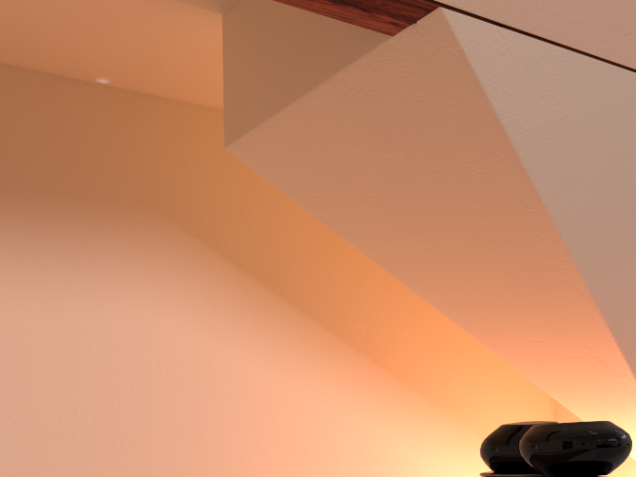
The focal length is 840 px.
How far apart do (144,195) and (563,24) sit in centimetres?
140

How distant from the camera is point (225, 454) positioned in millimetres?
2471

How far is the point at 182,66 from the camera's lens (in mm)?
2481

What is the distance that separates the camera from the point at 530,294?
206cm

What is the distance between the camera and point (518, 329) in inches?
87.7

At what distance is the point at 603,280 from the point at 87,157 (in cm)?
147

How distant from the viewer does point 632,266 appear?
6.49 feet

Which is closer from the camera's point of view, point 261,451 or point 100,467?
point 100,467

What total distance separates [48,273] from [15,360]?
26cm

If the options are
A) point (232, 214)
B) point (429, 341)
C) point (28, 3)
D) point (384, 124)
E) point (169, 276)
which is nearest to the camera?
point (384, 124)

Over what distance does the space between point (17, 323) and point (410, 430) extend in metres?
1.35

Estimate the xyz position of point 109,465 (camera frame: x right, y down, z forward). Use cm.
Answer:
(-57, 62, 228)

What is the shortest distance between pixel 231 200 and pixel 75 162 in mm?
497

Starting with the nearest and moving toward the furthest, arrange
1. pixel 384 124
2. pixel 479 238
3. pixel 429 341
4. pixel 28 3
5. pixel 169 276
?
pixel 384 124 → pixel 479 238 → pixel 28 3 → pixel 169 276 → pixel 429 341

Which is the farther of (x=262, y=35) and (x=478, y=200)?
(x=262, y=35)

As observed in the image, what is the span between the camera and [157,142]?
2.62m

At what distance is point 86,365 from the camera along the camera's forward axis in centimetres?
231

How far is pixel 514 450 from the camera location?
988 mm

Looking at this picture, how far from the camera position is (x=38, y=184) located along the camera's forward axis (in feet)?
7.79

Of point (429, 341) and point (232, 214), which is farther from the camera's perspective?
point (429, 341)

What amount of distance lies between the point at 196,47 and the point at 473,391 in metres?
1.57

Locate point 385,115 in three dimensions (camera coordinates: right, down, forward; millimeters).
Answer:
(137, -248, 1733)

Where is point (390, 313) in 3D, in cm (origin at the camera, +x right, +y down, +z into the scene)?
(25, 26, 293)
